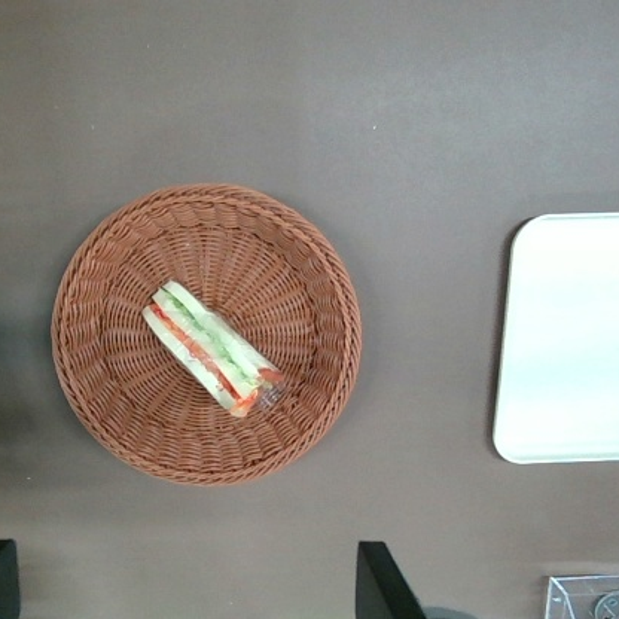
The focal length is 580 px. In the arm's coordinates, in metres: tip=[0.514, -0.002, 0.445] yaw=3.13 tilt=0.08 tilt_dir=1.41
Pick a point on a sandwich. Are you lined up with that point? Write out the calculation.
Sandwich: at (207, 350)
Spot straight below the gripper: (223, 323)
Offset right in the picture ≈ -0.015 m
Offset up in the picture ≈ -0.020 m
Picture right, in the arm's axes = (cos(yaw), sin(yaw)) = (cos(3.13), sin(3.13)) = (-1.000, 0.012)
Picture up, in the arm's axes = (-sin(yaw), cos(yaw)) = (-0.012, -1.000)
Move = offset right · picture right + offset up · picture up = -0.015 · (-1.000, 0.012) + (-0.020) · (-0.012, -1.000) = (0.015, 0.020) m
New position = tip + move = (0.514, -0.002) + (0.015, 0.020) = (0.529, 0.018) m
Length of the move = √(0.015² + 0.020²) = 0.025 m
Lined up (within 0.02 m)? 0.025 ≥ 0.02, so no
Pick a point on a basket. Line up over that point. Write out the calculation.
Basket: at (125, 424)
Spot straight below the gripper: (223, 323)
Offset right in the picture ≈ -0.104 m
Offset up in the picture ≈ -0.112 m
Picture right, in the arm's axes = (cos(yaw), sin(yaw)) = (cos(3.13), sin(3.13)) = (-1.000, 0.012)
Picture up, in the arm's axes = (-sin(yaw), cos(yaw)) = (-0.012, -1.000)
Move = offset right · picture right + offset up · picture up = -0.104 · (-1.000, 0.012) + (-0.112) · (-0.012, -1.000) = (0.105, 0.111) m
New position = tip + move = (0.514, -0.002) + (0.105, 0.111) = (0.619, 0.109) m
Length of the move = √(0.105² + 0.111²) = 0.153 m
Lined up already (within 0.02 m)? 0.153 ≥ 0.02, so no
